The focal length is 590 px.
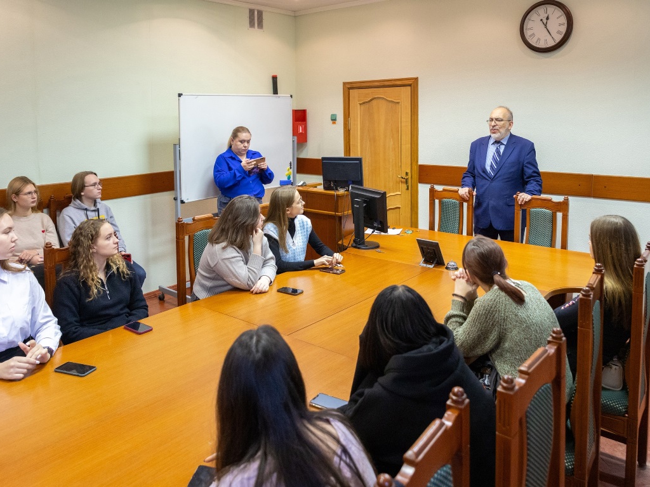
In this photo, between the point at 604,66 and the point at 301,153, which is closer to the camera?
the point at 604,66

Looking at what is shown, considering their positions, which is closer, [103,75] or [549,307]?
[549,307]

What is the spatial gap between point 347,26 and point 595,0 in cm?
260

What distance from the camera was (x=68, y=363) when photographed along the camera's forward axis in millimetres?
2181

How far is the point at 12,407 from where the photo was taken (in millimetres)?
1886

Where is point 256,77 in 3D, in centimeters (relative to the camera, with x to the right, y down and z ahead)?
(-75, -182, 646)

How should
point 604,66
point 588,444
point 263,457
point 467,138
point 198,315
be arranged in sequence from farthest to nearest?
point 467,138 → point 604,66 → point 198,315 → point 588,444 → point 263,457

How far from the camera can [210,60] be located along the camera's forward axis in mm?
5962

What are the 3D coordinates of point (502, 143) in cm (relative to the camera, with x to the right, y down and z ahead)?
(147, -83, 486)

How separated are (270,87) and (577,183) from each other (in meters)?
3.45

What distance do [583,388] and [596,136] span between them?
3.58m

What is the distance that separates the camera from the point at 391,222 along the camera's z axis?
6.43 m

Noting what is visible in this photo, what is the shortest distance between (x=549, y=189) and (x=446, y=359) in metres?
4.11

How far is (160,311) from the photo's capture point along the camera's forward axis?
17.1 feet

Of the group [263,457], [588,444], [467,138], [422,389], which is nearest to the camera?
[263,457]

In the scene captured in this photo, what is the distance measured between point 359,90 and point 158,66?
2.15 m

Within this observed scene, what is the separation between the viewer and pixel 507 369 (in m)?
2.09

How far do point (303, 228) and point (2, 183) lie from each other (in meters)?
2.43

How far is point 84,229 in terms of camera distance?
276 cm

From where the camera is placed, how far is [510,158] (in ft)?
15.7

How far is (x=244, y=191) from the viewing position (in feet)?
17.9

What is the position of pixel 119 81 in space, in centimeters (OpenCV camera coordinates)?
(-182, -143, 522)

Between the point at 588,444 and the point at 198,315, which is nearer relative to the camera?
the point at 588,444
